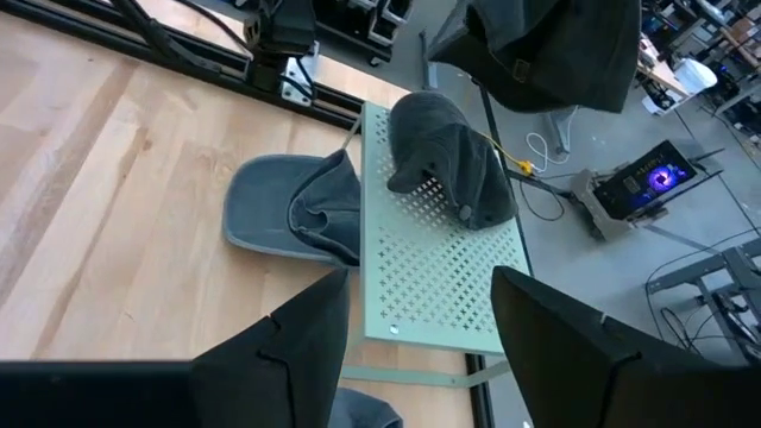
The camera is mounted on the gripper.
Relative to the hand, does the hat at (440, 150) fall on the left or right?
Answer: right
